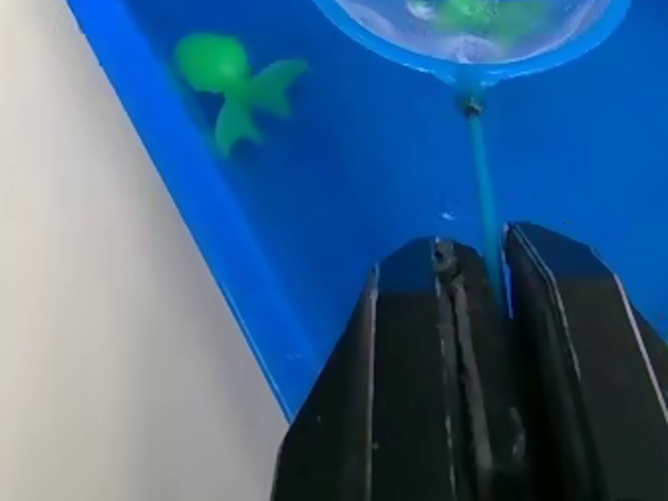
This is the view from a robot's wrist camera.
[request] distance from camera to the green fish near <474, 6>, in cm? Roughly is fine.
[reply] approx. 17 cm
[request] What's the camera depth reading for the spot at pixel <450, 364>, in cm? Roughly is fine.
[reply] approx. 7 cm
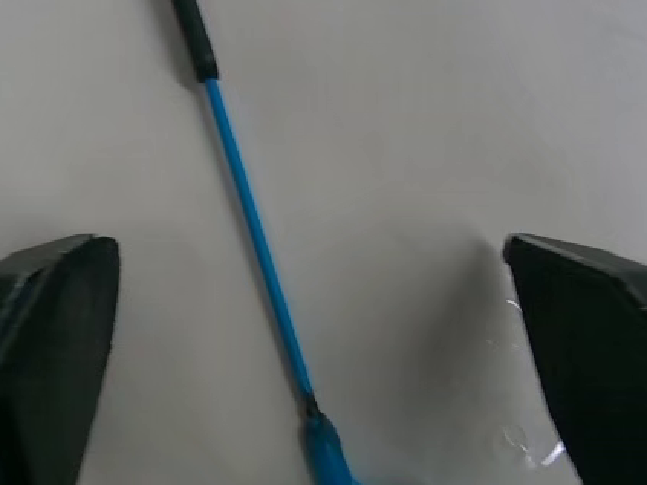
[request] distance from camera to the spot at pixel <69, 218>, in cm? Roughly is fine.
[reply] approx. 10 cm
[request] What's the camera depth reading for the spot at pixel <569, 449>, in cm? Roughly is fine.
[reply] approx. 8 cm
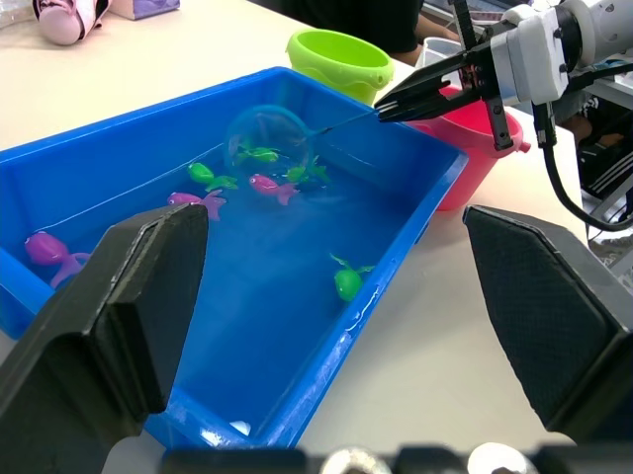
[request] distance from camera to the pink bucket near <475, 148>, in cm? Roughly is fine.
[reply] approx. 31 cm
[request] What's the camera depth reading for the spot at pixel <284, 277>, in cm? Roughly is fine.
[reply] approx. 26 cm
